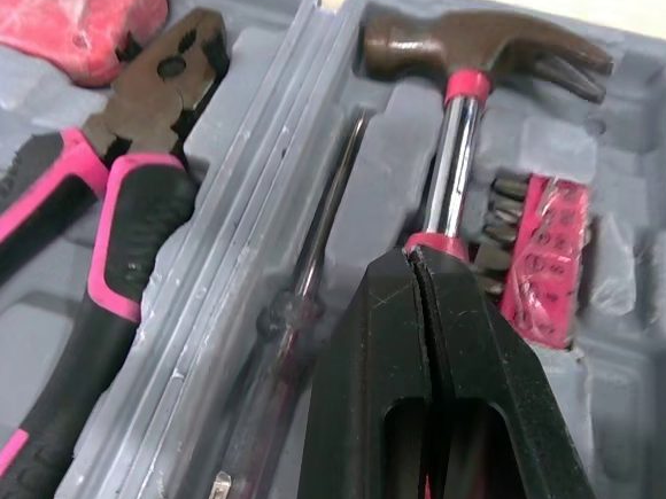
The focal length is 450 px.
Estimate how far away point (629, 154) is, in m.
0.137
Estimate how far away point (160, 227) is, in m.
0.109
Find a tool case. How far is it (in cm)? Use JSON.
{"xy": [644, 383], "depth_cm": 10.5}
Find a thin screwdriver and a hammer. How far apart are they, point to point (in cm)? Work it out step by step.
Thin screwdriver: at (284, 357), depth ≈ 10.2 cm
Hammer: at (471, 47), depth ≈ 13.3 cm
Gap in the image plane ≈ 9.7 cm
Depth gap = 13.3 − 10.2 = 3.1 cm
Straight-line distance = √(gap in the image plane² + depth gap²) = √(9.7² + 3.1²) = 10.2 cm
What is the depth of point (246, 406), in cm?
9.7
